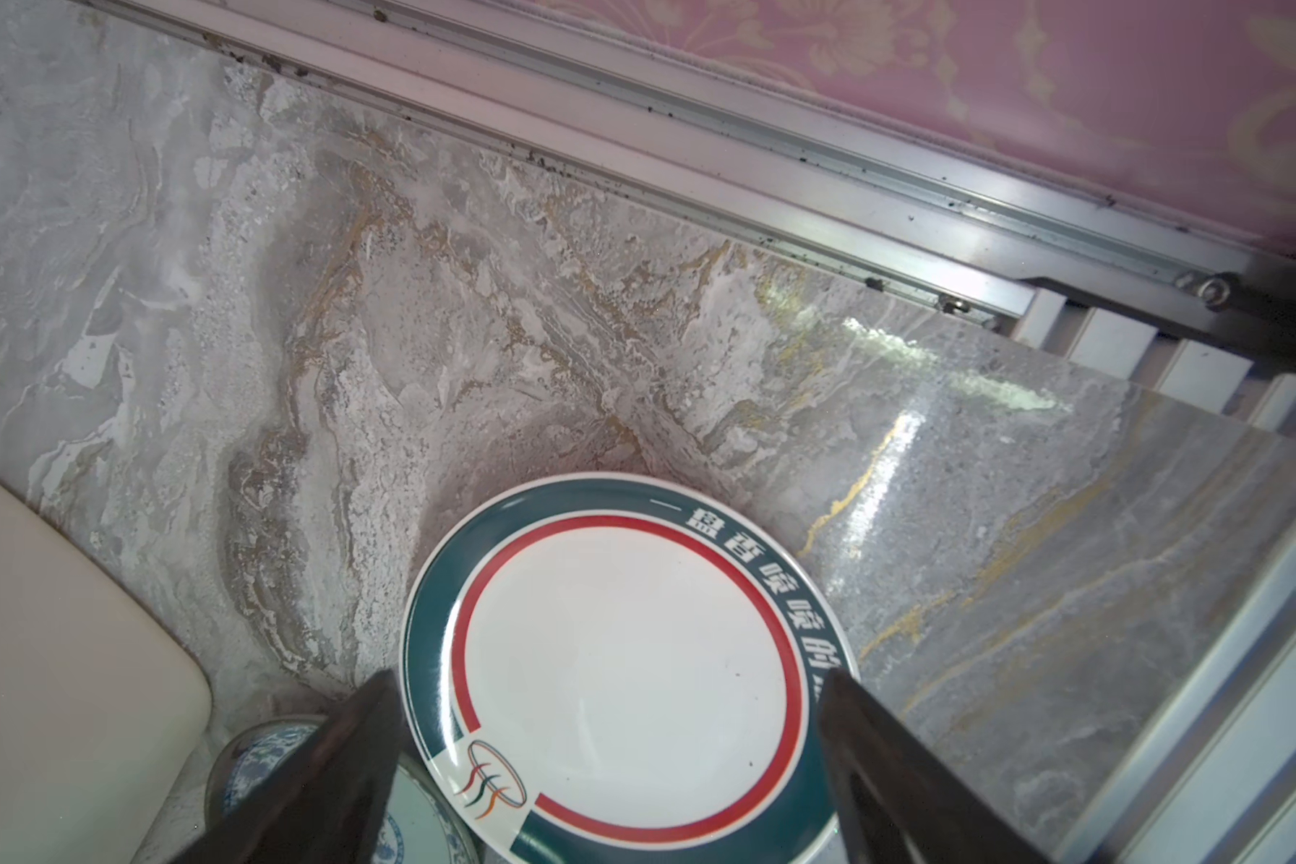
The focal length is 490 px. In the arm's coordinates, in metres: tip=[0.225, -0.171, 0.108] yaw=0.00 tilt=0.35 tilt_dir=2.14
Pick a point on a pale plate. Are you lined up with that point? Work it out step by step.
Pale plate: pixel (624, 642)
Where the gripper would land: (651, 527)
Offset right in the picture ≈ -0.010 m
Offset up in the picture ≈ -0.050 m
Picture right, in the arm's axes = (cos(yaw), sin(yaw)) = (cos(0.00), sin(0.00)) = (1.000, 0.000)
Picture up, in the arm's axes = (-sin(yaw), cos(yaw)) = (0.000, 1.000)
Move = offset right × picture right + offset up × picture up = -0.010 × (1.000, 0.000) + (-0.050) × (0.000, 1.000) = (-0.010, -0.050) m
Goal = tip + move = (0.225, -0.171) + (-0.010, -0.050) = (0.215, -0.221) m
Length of the move = √((-0.010)² + (-0.050)²) = 0.051 m
Lined up (within 0.02 m)? 0.051 ≥ 0.02, so no
